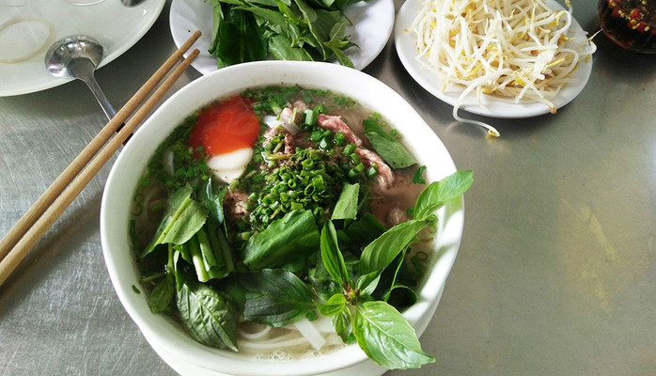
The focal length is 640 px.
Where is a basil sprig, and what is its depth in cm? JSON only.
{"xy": [376, 259], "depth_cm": 29.7}
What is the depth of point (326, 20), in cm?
43.6
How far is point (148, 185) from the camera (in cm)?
34.6
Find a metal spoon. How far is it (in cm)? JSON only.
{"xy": [79, 65], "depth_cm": 43.3}
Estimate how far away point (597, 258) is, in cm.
40.0
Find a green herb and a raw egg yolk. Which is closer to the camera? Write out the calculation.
Green herb: pixel (274, 297), depth ≈ 31.4 cm
Raw egg yolk: pixel (226, 127), depth ≈ 37.6 cm
Comparison: 31.4 < 37.6
Closer: green herb
